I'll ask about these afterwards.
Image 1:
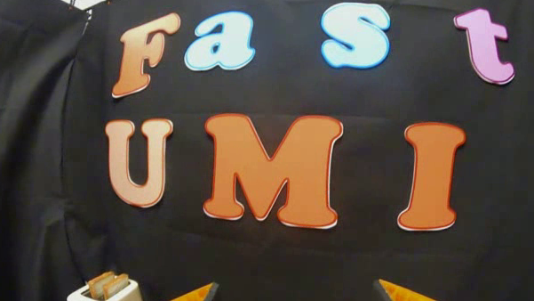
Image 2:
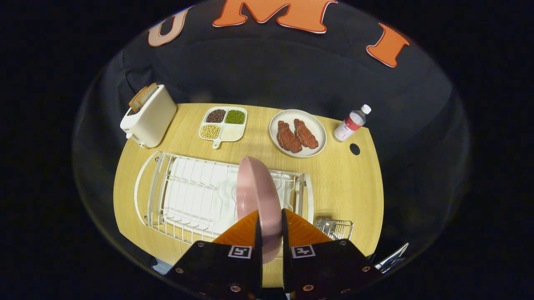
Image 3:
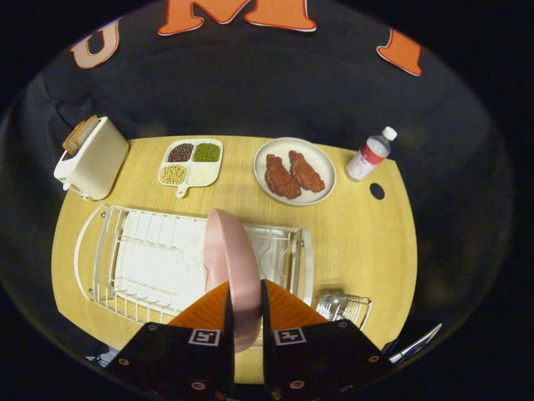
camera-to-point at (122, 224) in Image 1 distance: 830 mm
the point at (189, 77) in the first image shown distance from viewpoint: 787 mm
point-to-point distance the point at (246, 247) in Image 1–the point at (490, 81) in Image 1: 806 mm
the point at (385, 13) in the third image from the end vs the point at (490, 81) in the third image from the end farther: The point at (385, 13) in the third image from the end
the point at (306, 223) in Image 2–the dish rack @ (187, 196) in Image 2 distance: 326 mm
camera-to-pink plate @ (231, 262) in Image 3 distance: 114 mm
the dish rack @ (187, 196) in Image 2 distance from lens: 302 mm
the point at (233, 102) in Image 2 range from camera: 553 mm
